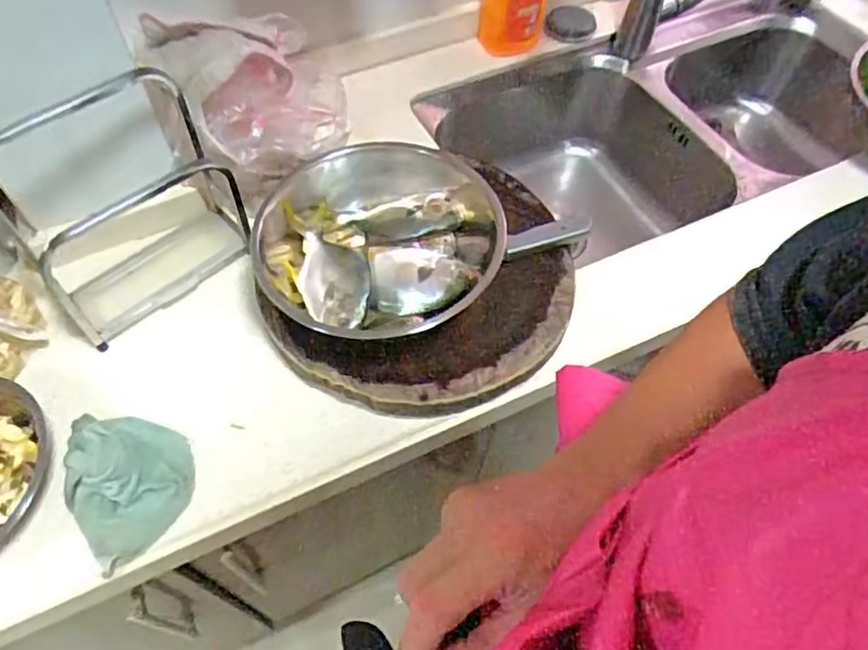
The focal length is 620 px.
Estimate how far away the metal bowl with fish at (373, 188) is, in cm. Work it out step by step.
Endpoints: (248, 243), (507, 243)
Actual span ≈ 28.4 cm
Apparent span = 507 - 248 = 259 px
Depth = focal length * actual span / apparent span = 620 * 28.4 / 259 = 68.0 cm
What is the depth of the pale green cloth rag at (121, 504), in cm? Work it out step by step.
Endpoints: (108, 419), (108, 576)
Actual span ≈ 15.8 cm
Apparent span = 576 - 419 = 157 px
Depth = focal length * actual span / apparent span = 620 * 15.8 / 157 = 62.4 cm
